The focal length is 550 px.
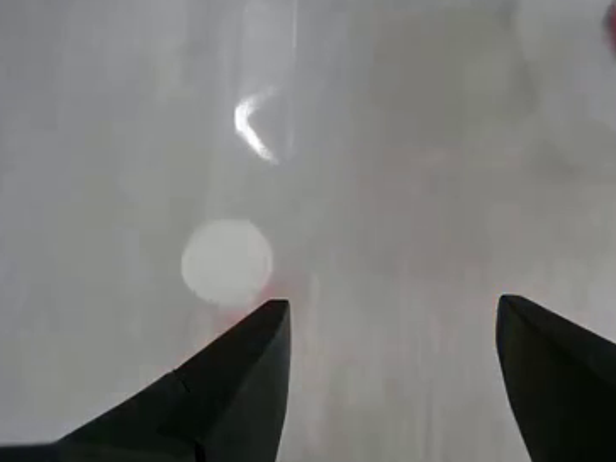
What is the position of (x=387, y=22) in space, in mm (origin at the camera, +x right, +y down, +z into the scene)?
(40, -102, 270)

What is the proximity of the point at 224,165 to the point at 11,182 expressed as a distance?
0.282ft

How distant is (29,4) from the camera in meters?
0.273

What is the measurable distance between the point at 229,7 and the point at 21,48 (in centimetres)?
9.6

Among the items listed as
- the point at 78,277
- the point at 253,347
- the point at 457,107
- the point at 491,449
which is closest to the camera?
the point at 253,347

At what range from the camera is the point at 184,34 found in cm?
26.6

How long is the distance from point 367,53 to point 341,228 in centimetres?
9.2

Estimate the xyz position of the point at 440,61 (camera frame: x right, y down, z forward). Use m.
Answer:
(0.064, -0.081, 0.261)

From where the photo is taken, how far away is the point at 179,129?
0.245m

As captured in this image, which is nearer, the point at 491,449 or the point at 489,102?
the point at 491,449

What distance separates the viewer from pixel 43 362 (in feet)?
0.673

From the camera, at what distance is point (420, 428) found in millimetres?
194

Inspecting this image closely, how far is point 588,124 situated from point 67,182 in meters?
0.230

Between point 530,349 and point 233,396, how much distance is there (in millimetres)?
55

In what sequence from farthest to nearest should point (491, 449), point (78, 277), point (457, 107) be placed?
point (457, 107), point (78, 277), point (491, 449)

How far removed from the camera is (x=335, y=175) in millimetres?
236

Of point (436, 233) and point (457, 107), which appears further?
point (457, 107)

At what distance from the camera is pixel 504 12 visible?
27.3 centimetres

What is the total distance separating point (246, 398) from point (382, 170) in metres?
0.173

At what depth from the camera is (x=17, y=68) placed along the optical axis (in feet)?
0.845

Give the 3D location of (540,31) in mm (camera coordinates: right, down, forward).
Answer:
(116, -99, 267)

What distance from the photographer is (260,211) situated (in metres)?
0.229

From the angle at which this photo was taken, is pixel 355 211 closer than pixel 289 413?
No
